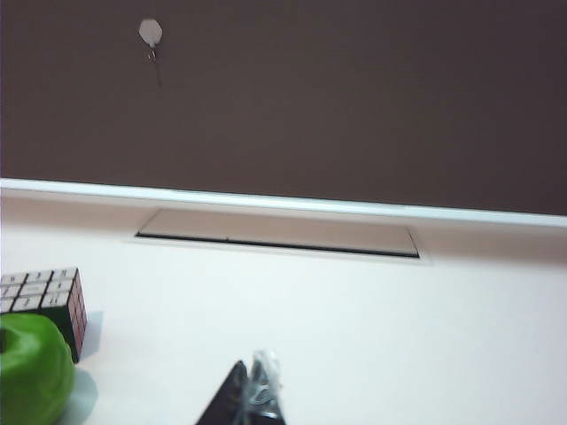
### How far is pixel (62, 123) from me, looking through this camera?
0.604 m

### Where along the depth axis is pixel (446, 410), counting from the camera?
0.298 m

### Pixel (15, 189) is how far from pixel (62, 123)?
0.163 m

